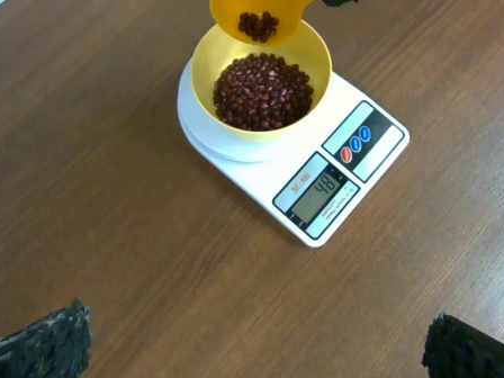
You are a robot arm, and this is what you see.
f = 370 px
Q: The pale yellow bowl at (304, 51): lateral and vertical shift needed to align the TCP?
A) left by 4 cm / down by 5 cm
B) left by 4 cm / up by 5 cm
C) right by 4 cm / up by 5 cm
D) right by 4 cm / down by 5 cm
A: C
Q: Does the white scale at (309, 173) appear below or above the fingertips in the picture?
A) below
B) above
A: B
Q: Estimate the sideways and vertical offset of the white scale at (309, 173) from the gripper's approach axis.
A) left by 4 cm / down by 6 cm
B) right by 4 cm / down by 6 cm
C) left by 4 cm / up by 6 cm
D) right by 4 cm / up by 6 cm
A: B
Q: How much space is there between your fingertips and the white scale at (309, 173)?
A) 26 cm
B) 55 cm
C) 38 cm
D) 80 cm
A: A
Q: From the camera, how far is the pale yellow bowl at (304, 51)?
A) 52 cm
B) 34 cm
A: B
